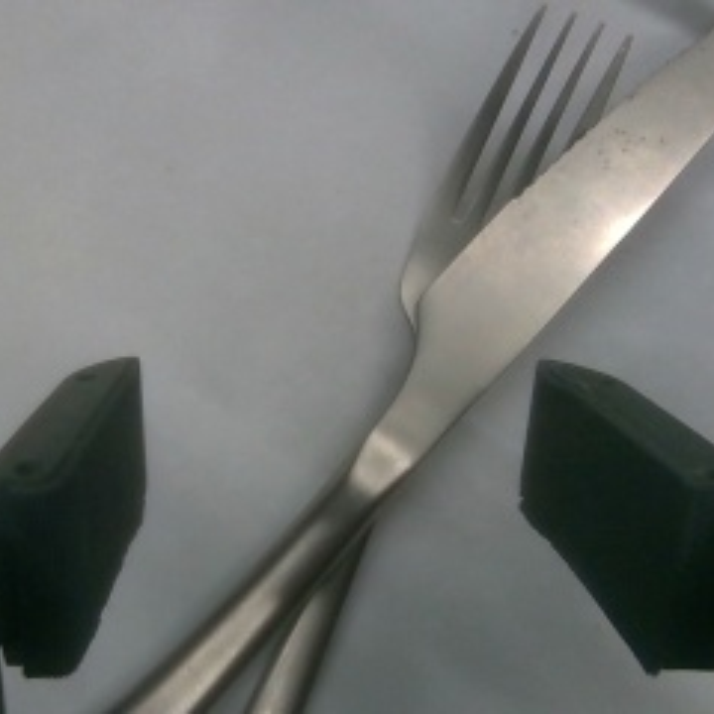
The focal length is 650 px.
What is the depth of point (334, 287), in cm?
13.8
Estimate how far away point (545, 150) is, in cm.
13.7
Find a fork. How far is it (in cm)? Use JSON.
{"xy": [459, 212], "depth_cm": 13.7}
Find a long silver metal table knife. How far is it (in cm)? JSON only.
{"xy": [534, 257], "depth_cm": 11.9}
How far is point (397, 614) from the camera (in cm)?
13.1
